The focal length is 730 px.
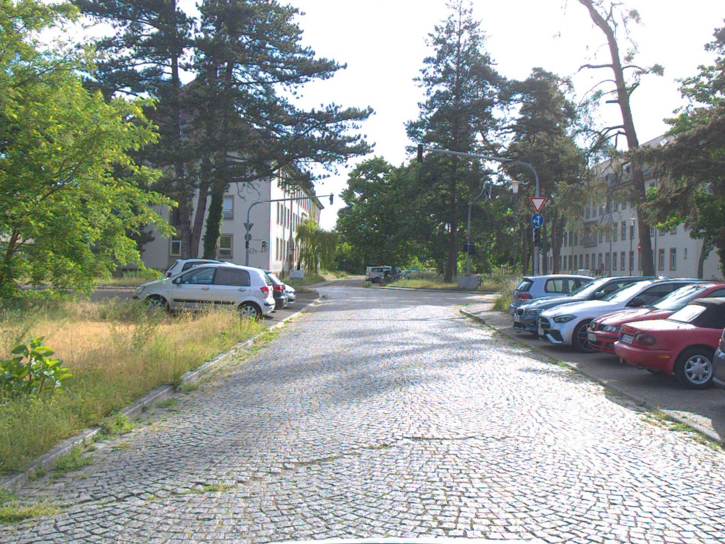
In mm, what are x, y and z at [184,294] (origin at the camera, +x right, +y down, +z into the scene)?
(-4704, 562, 19486)

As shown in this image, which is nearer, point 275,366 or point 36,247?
point 275,366

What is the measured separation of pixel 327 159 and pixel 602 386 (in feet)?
105

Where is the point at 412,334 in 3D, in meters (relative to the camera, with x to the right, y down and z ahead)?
(1.24, 1.47, 18.08)

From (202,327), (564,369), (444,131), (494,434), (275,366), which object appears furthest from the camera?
(444,131)

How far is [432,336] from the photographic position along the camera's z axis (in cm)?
1755

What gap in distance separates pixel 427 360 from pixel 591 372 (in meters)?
2.75

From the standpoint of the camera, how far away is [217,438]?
22.0 ft

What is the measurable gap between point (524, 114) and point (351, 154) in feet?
77.9

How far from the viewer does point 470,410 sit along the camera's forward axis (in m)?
8.23

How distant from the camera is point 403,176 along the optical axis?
213 feet

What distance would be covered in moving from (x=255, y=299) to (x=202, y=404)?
1091 cm

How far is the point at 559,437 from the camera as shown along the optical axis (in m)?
7.16

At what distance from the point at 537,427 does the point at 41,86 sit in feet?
50.6

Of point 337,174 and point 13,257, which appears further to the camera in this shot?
point 337,174

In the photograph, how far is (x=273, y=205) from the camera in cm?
7000

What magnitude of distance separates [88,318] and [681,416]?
13351 mm

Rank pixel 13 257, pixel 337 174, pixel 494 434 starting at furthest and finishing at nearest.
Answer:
1. pixel 337 174
2. pixel 13 257
3. pixel 494 434

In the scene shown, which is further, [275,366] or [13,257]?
[13,257]

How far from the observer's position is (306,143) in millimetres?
35979

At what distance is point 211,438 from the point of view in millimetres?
6748

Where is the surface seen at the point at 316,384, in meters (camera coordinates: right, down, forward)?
(-0.63, 1.46, 9.97)

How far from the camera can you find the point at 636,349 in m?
10.7
